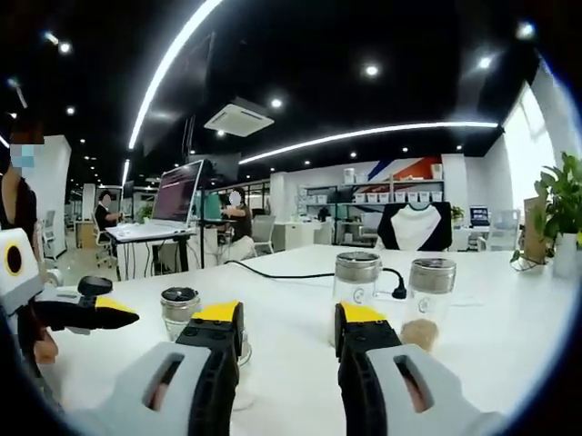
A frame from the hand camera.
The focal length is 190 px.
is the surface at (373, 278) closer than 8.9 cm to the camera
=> no
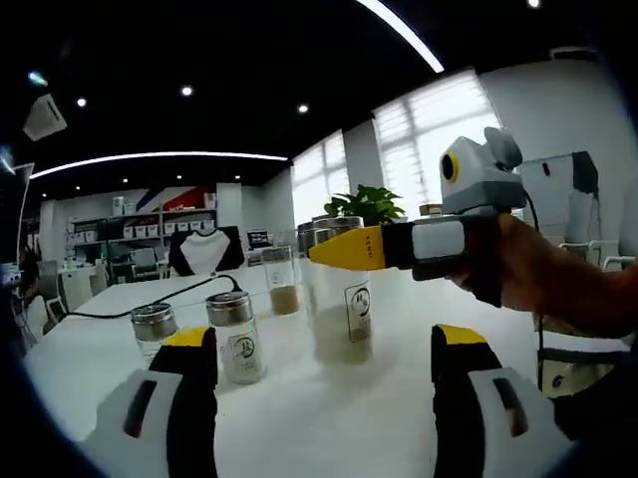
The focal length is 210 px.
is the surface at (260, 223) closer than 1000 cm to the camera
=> yes
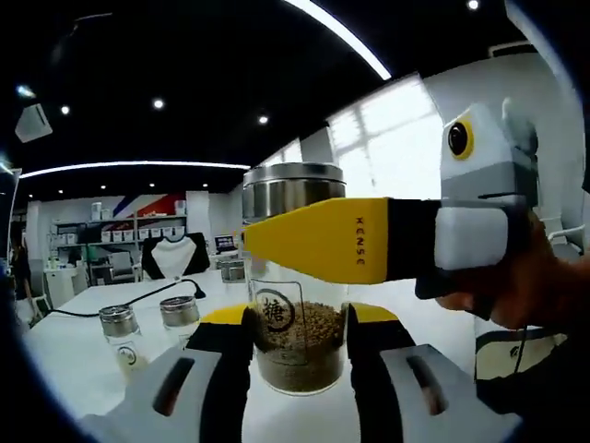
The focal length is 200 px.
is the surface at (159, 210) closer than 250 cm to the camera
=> no
